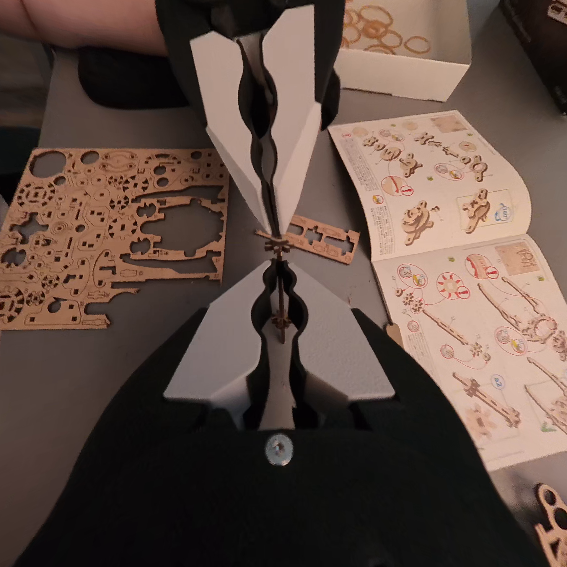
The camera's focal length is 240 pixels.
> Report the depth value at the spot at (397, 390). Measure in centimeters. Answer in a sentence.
Measured from the camera, the spot at (397, 390) is 6.6 centimeters away.
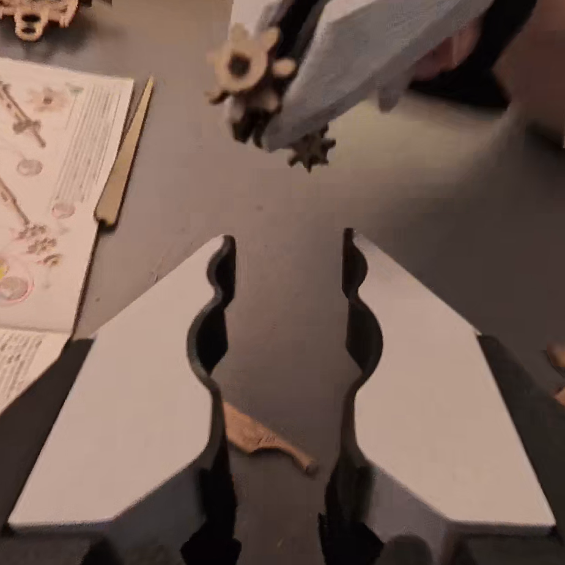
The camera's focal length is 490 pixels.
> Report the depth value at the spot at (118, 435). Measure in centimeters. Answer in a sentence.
Measured from the camera, the spot at (118, 435) is 7.6 centimeters away.
